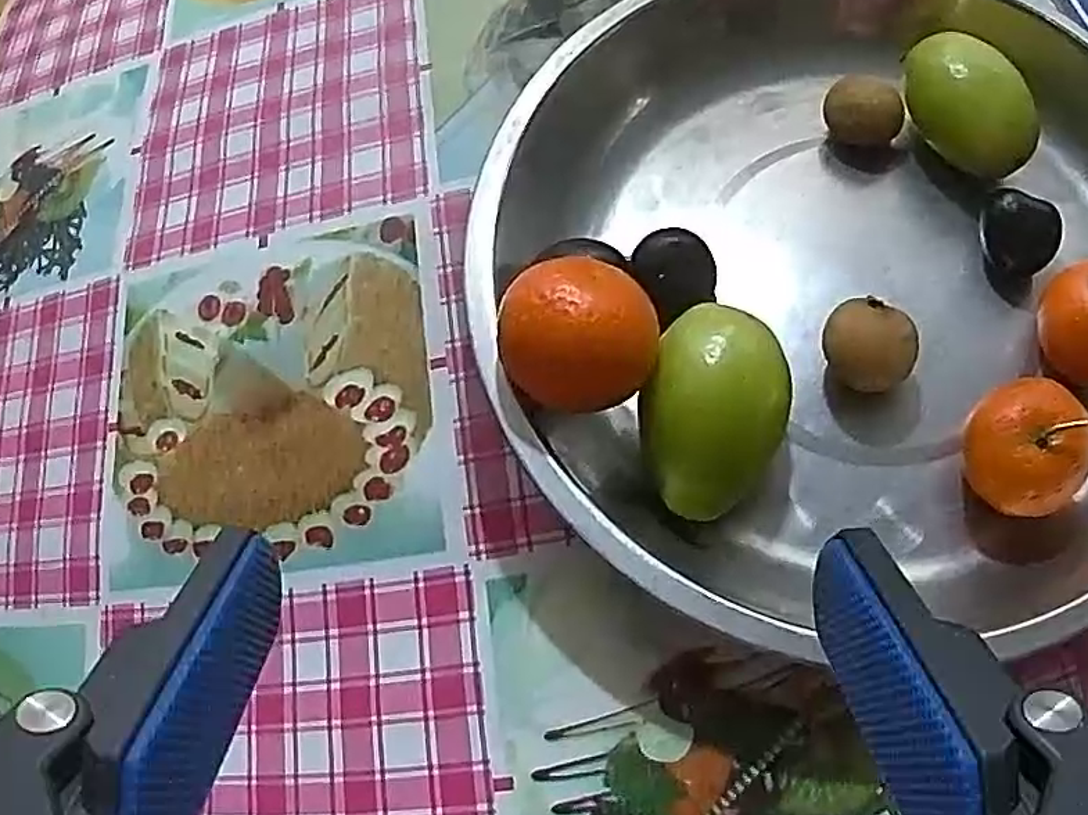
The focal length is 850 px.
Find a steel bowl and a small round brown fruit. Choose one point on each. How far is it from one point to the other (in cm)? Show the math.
Steel bowl: pixel (679, 111), depth ~ 27.7 cm
Small round brown fruit: pixel (872, 343), depth ~ 20.8 cm
Offset across the image ~ 8.5 cm
Depth offset = 27.7 - 20.8 = 6.9 cm
Total distance = sqrt(offset across the image**2 + depth offset**2) = sqrt(8.5**2 + 6.9**2) = 10.9 cm
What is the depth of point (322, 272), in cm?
27.5
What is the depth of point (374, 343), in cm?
26.0
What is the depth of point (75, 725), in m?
0.067
